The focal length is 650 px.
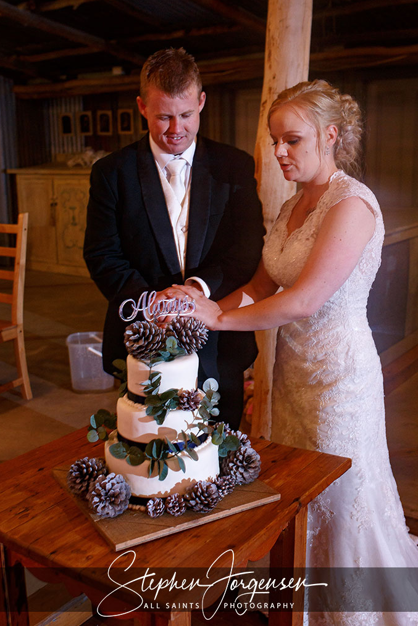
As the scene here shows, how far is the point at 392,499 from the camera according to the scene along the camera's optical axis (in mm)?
2163

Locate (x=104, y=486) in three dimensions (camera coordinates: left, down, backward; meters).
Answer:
(0.23, 0.38, -1.43)

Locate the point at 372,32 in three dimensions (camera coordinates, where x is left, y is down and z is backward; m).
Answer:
(-1.72, -2.97, -6.90)

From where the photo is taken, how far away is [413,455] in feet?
12.1

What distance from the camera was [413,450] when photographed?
3.74 m

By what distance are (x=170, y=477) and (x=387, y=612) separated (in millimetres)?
1080

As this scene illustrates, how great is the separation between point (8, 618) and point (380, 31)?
6791mm

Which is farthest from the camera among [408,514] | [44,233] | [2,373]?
[44,233]

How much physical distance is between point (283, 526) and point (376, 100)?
660cm

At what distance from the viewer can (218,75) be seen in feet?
25.6

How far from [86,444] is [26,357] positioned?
12.7 feet

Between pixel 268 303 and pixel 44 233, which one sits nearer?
pixel 268 303

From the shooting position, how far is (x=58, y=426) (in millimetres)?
4143

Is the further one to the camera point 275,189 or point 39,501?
point 275,189

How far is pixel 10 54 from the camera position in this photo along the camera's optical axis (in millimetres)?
9149

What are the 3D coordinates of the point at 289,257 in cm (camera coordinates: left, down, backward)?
(-26, -18, -209)

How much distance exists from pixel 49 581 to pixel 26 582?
1336 millimetres

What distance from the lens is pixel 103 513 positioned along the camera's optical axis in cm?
141

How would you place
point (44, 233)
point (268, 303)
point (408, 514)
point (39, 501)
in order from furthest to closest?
point (44, 233) → point (408, 514) → point (268, 303) → point (39, 501)

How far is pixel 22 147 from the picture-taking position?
32.8ft

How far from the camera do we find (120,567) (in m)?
1.29

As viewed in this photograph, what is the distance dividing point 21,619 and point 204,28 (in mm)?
6782

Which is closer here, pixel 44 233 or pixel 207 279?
pixel 207 279
